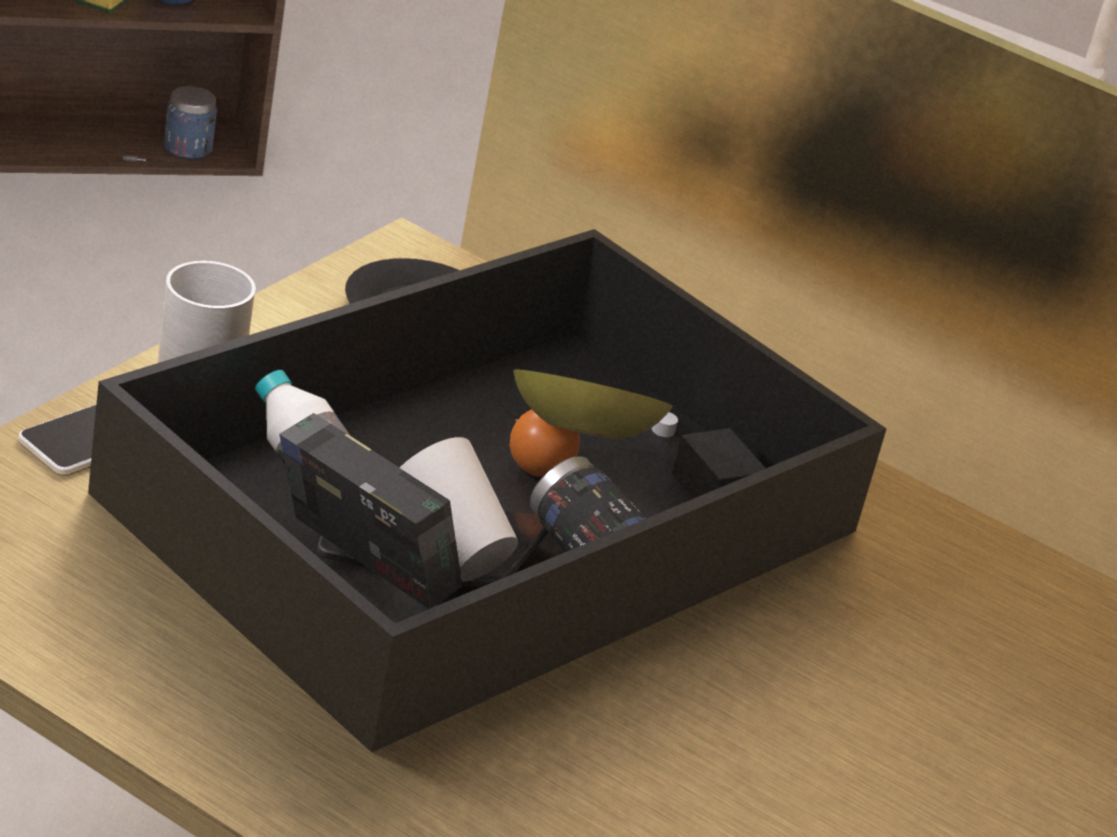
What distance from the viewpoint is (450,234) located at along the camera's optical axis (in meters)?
4.102

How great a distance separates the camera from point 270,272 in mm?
3903

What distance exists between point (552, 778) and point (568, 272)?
0.673 metres

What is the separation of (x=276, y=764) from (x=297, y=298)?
0.707 metres

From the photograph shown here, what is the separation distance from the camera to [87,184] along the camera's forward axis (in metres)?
4.028

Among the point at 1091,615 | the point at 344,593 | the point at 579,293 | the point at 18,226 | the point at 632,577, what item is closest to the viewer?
the point at 344,593

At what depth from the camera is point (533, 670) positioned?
2136mm

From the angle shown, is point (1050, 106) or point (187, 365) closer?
point (187, 365)

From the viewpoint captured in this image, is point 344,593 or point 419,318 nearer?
point 344,593

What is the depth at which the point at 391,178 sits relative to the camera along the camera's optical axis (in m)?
4.225

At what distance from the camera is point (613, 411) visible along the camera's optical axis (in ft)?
7.397

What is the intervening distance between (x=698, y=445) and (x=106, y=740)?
0.677 metres

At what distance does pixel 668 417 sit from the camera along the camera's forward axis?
2.487 meters

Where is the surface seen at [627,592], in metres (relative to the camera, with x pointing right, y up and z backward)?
(0.060, -0.150, -2.176)

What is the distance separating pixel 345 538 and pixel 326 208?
202.7 centimetres

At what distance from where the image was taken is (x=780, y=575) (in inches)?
91.75

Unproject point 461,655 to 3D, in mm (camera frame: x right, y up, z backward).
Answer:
(-79, -191, -2044)
